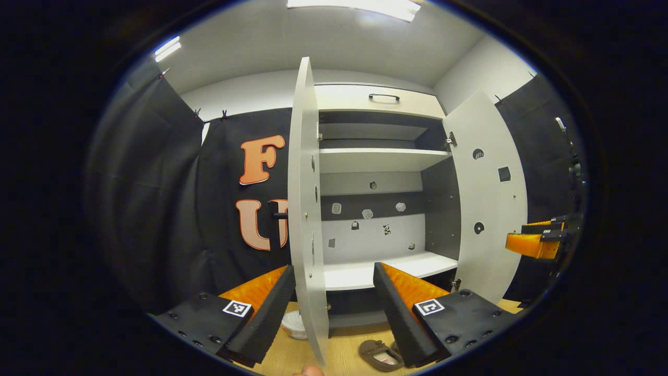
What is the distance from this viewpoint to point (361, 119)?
593 mm

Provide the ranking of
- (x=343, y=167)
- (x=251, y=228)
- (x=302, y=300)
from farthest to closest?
(x=251, y=228), (x=343, y=167), (x=302, y=300)

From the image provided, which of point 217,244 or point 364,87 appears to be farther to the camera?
point 217,244

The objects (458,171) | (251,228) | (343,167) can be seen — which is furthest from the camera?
(251,228)

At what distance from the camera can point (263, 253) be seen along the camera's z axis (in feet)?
2.952

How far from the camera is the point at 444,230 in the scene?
56.7 cm

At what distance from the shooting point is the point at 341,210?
0.727m

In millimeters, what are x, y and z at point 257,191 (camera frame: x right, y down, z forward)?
(-453, 7, 931)

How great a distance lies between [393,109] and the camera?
0.520 meters

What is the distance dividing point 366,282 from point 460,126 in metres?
0.685

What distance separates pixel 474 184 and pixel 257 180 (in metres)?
1.063

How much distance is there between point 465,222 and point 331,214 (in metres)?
0.546

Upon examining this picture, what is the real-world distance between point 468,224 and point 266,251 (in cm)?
103.4

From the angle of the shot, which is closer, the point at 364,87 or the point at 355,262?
the point at 364,87

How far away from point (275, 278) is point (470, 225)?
0.589 meters

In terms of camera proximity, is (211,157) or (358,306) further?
(211,157)

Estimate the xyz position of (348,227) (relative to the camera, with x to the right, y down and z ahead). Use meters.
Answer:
(0.071, 0.190, 0.722)

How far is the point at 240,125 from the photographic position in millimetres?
1019

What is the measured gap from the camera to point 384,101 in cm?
52.6

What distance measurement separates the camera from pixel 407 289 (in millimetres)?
90

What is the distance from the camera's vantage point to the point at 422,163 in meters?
0.625

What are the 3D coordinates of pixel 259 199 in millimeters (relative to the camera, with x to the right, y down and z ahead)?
(-440, 60, 926)

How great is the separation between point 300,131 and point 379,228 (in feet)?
2.134
